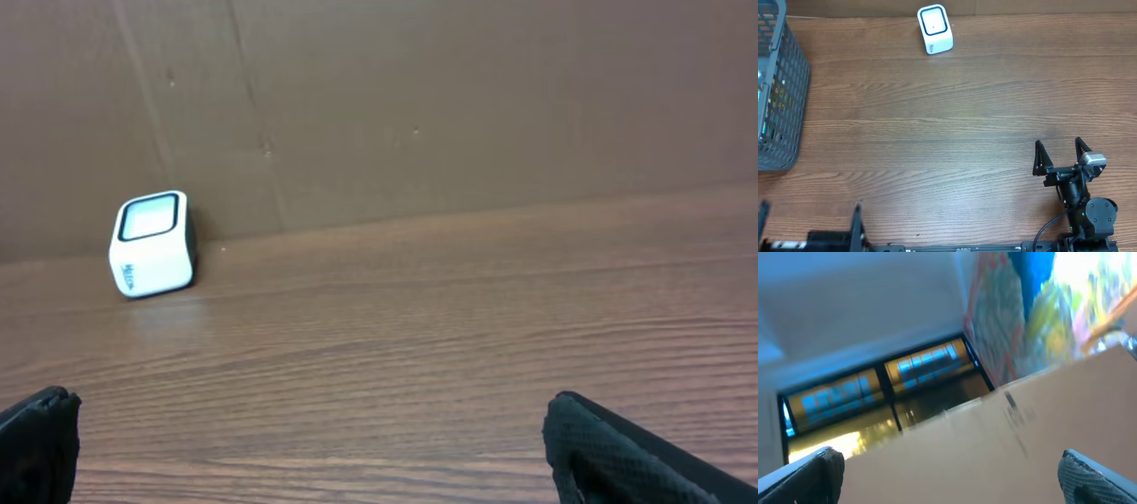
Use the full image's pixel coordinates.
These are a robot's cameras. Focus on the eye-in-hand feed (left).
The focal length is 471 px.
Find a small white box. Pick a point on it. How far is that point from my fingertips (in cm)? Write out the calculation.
Where the fingertips would meet: at (320, 414), depth ~ 9.5 cm
Small white box: at (155, 244), depth ~ 53.7 cm
Forward = object depth - fingertip depth = 53.7 - 9.5 = 44.2 cm
Right of the fingertips ~ -19.0 cm
Down from the fingertips ~ -3.2 cm
Distance = sqrt(forward**2 + right**2 + down**2) = sqrt(44.2**2 + (-19.0)**2 + (-3.2)**2) = 48.2 cm
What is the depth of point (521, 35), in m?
0.509
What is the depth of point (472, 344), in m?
0.381
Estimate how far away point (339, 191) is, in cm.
62.3
